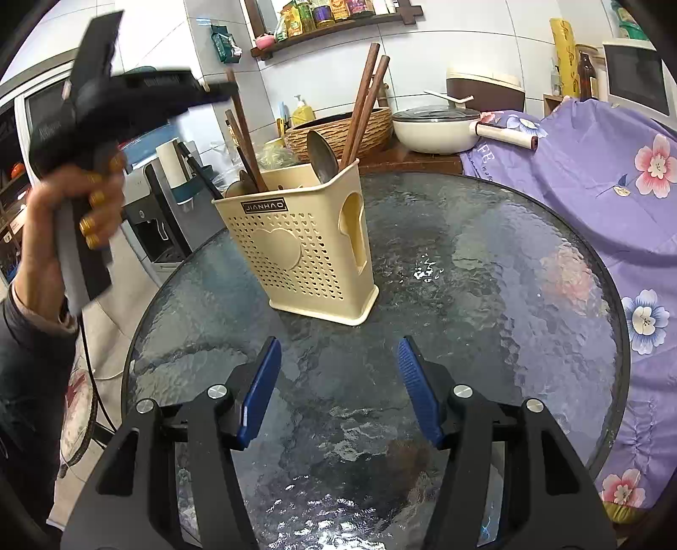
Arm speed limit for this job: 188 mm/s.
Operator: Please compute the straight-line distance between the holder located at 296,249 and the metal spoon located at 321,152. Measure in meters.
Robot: 0.090 meters
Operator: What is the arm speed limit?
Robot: 188 mm/s
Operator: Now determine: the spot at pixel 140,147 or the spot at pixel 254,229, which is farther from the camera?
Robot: the spot at pixel 140,147
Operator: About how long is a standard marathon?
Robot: About 42 kilometres
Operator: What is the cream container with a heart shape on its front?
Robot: A utensil holder
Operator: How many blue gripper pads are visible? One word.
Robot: Two
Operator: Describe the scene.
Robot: A cream utensil holder with chopsticks and spoons stands on a round glass table in a kitchen. Behind it are a wicker basket, a lidded pan and a purple floral cloth. On the left, a hand holds a black gripper-like device.
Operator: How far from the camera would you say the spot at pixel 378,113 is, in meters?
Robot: 0.699 meters
